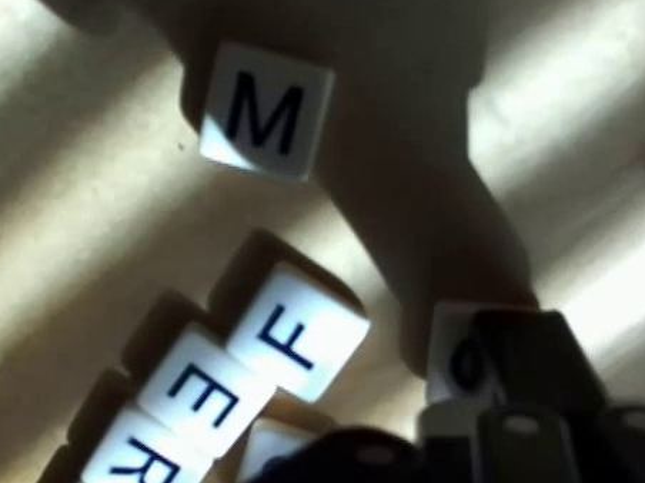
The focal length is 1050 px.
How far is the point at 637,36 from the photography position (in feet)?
0.513

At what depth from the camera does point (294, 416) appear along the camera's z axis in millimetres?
182

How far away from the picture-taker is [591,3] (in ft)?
0.510

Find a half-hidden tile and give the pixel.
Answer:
(270,440)

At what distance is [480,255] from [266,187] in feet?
0.120

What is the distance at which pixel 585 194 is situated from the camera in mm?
165

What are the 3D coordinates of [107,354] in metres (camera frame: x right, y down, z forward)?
(-0.038, 0.020, 0.185)

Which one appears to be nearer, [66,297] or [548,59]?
[548,59]

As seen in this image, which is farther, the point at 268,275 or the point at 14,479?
the point at 14,479

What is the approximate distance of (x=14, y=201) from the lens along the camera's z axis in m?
0.178

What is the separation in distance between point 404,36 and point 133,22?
0.043 metres

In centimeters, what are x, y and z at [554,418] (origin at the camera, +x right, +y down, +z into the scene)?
(2.9, 2.2, 12.9)

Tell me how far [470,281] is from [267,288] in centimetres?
3.3

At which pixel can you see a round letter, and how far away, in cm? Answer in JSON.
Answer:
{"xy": [457, 355], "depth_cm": 17.5}

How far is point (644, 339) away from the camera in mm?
171

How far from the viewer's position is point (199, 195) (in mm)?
173

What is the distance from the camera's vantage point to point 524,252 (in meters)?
0.169

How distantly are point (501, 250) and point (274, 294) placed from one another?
0.124ft
